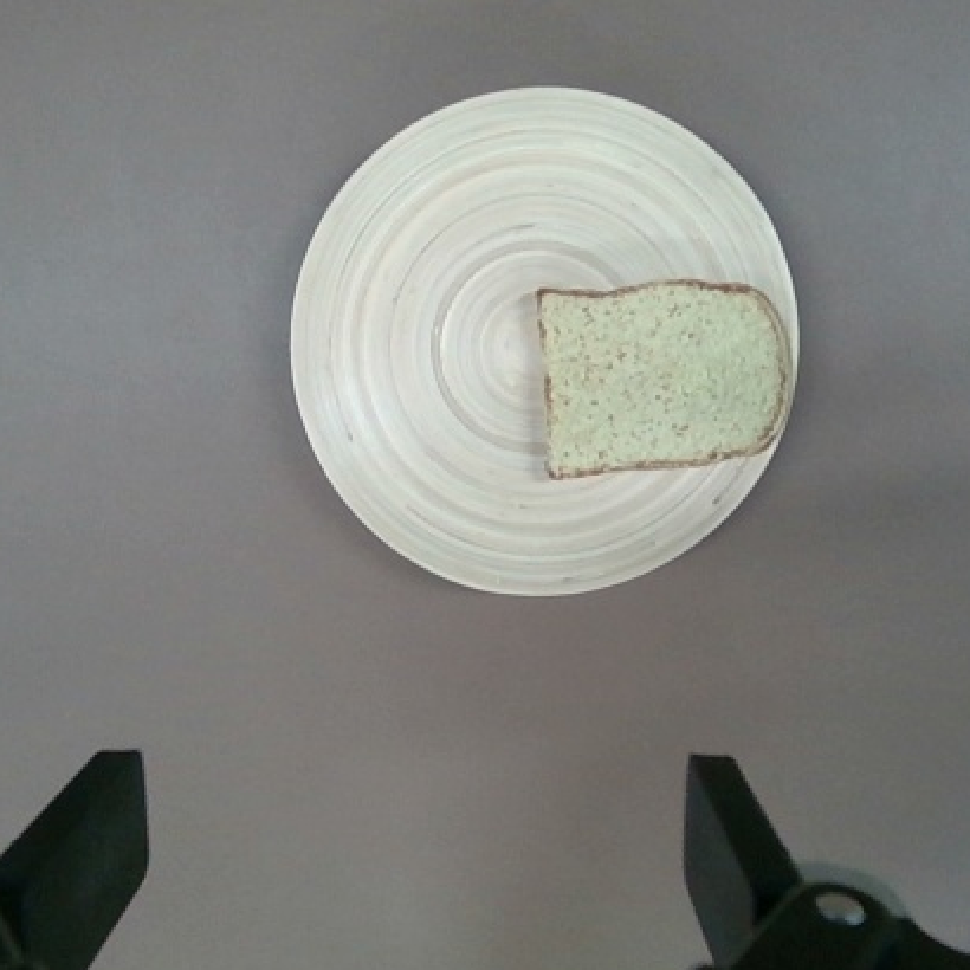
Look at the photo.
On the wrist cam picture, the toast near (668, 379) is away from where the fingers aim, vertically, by 0.077 metres up.
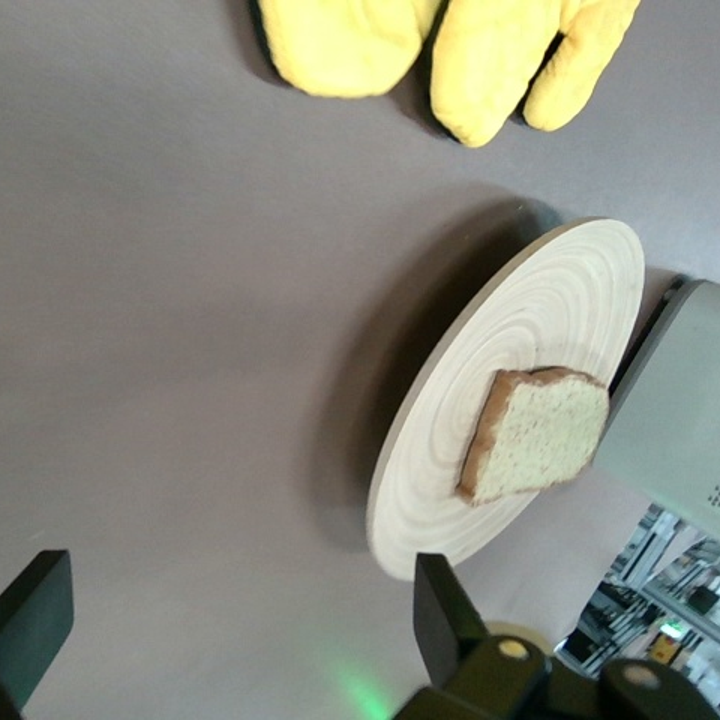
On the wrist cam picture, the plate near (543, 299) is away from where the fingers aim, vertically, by 0.088 metres up.
